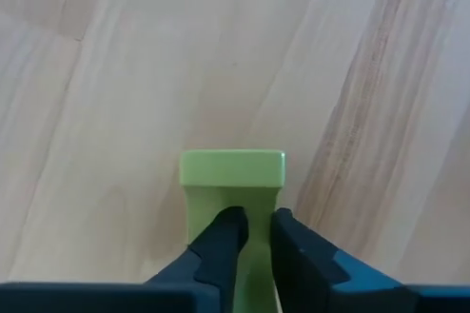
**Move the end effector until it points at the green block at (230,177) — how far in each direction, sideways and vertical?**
left by 0.7 centimeters, up by 2.3 centimeters

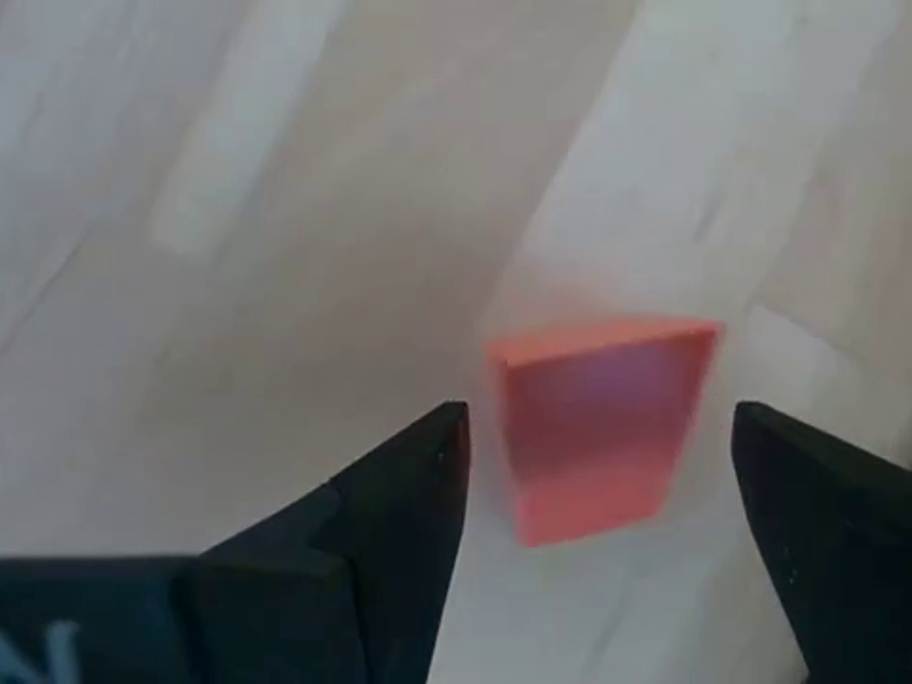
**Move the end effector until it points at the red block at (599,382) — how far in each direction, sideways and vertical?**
right by 0.1 centimeters, up by 1.0 centimeters

